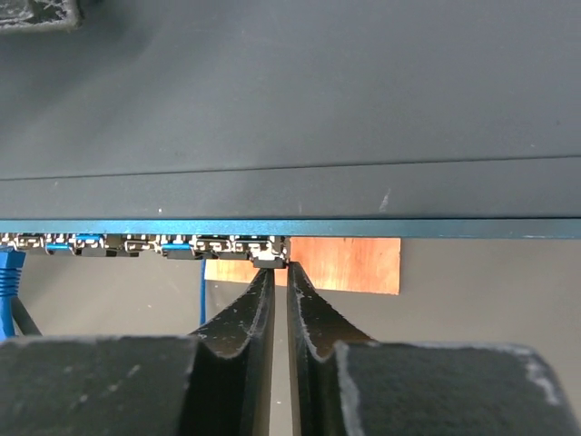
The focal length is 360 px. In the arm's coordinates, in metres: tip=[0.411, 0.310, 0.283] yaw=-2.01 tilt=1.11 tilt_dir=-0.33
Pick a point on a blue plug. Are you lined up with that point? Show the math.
Blue plug: pixel (11, 259)
Where the gripper would land if it went straight down: (281, 269)
Error right in the picture ≈ -0.126 m
Error up in the picture ≈ 0.005 m
Picture right, in the arm's axes = (cos(yaw), sin(yaw)) = (cos(-2.01), sin(-2.01)) = (-0.425, -0.905)
Picture up, in the arm's axes = (-sin(yaw), cos(yaw)) = (0.905, -0.425)
Move = error right · picture right + error up · picture up = -0.126 · (-0.425, -0.905) + 0.005 · (0.905, -0.425) = (0.058, 0.112) m
Goal = tip + move = (0.411, 0.310) + (0.058, 0.112) = (0.469, 0.422) m
Distance to move = √(0.058² + 0.112²) = 0.126 m
Lined up (within 0.02 m)? 0.126 ≥ 0.02, so no
